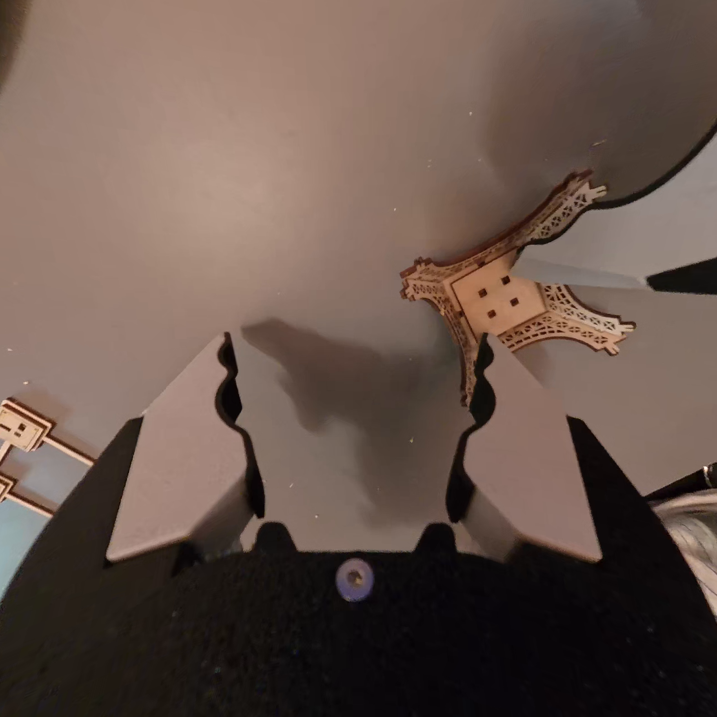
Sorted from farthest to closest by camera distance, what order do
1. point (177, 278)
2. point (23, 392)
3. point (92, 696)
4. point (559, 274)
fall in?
point (23, 392) → point (177, 278) → point (559, 274) → point (92, 696)

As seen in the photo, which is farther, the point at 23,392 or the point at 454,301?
the point at 23,392

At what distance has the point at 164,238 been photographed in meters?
0.14

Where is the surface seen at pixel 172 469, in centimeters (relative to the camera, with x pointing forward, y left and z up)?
(7.1, 4.2, -2.5)

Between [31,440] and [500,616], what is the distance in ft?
0.79

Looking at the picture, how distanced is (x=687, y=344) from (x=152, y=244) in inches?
10.39

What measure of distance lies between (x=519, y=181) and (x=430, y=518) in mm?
199

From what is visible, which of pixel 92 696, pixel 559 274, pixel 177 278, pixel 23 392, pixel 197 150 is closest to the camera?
pixel 92 696

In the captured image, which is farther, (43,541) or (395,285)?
(395,285)

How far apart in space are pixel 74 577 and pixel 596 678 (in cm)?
8.0

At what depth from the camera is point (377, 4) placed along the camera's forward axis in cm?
11.0

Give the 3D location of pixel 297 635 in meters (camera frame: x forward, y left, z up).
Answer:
(0.044, 0.009, -0.039)

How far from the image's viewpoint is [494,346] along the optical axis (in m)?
0.12

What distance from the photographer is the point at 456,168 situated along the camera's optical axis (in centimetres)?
13.1

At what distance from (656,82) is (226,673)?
0.21 m

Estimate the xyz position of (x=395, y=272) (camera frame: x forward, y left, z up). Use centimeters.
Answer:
(14.7, -1.7, 4.0)

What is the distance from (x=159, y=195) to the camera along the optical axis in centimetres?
13.3

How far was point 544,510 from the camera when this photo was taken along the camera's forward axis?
64mm

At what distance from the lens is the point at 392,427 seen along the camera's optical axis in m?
0.18

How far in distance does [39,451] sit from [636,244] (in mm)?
290

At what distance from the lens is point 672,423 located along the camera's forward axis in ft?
0.59

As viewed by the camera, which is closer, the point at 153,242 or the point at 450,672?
the point at 450,672

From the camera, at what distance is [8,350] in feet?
0.53
